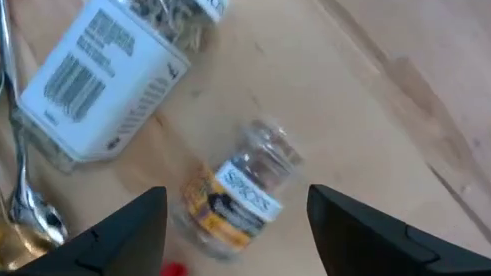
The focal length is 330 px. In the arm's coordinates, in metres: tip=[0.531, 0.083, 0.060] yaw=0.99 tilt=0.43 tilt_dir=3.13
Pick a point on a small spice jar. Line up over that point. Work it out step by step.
Small spice jar: at (235, 195)
Spot straight below the gripper: (253, 195)
Offset right in the picture ≈ -0.007 m
Offset up in the picture ≈ -0.001 m
Picture right, in the arm's axes = (cos(yaw), sin(yaw)) = (cos(0.99), sin(0.99)) = (0.549, 0.836)
Picture up, in the arm's axes = (-sin(yaw), cos(yaw)) = (-0.836, 0.549)
Move = offset right × picture right + offset up × picture up = -0.007 × (0.549, 0.836) + (-0.001) × (-0.836, 0.549) = (-0.003, -0.006) m
Target = tip + move = (0.531, 0.083) + (-0.003, -0.006) = (0.528, 0.077) m
Distance to move = √((-0.003)² + (-0.006)²) = 0.007 m
Already lined up (within 0.02 m)? 0.007 < 0.02, so yes
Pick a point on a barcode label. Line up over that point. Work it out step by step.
Barcode label: at (126, 61)
Spot straight below the gripper: (253, 195)
Offset right in the picture ≈ -0.051 m
Offset up in the picture ≈ 0.054 m
Picture right, in the arm's axes = (cos(yaw), sin(yaw)) = (cos(0.99), sin(0.99)) = (0.549, 0.836)
Picture up, in the arm's axes = (-sin(yaw), cos(yaw)) = (-0.836, 0.549)
Move = offset right × picture right + offset up × picture up = -0.051 × (0.549, 0.836) + 0.054 × (-0.836, 0.549) = (-0.073, -0.013) m
Target = tip + move = (0.531, 0.083) + (-0.073, -0.013) = (0.458, 0.070) m
Distance to move = √((-0.073)² + (-0.013)²) = 0.074 m
Already lined up (within 0.02 m)? 0.074 ≥ 0.02, so no
